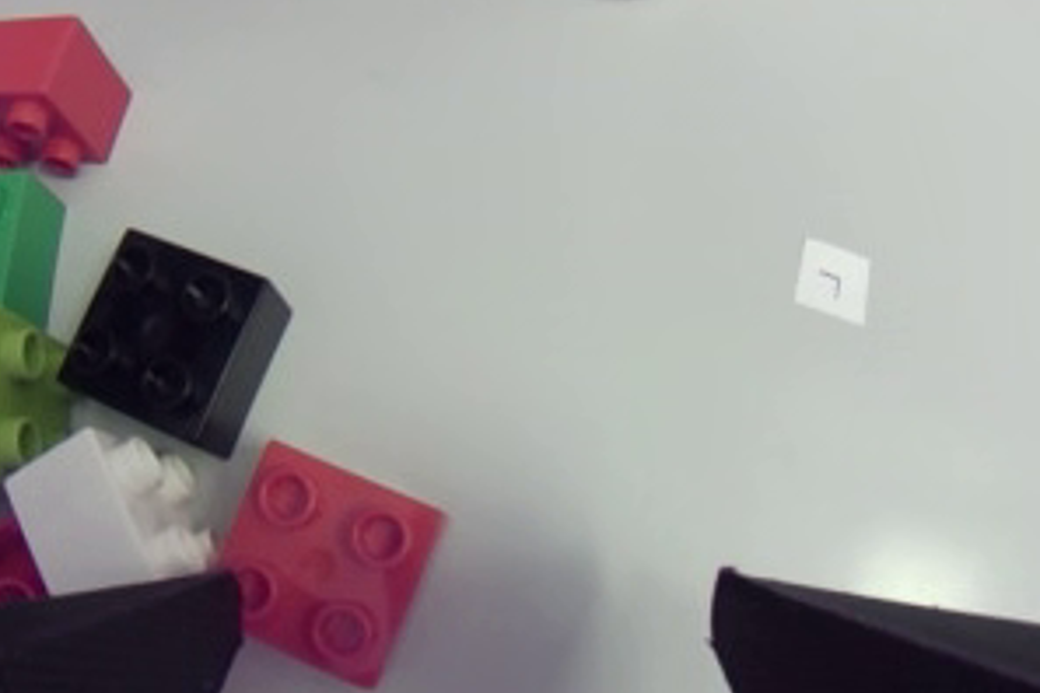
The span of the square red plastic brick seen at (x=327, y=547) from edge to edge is 3 centimetres.
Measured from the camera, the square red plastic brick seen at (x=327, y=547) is 12 centimetres away.
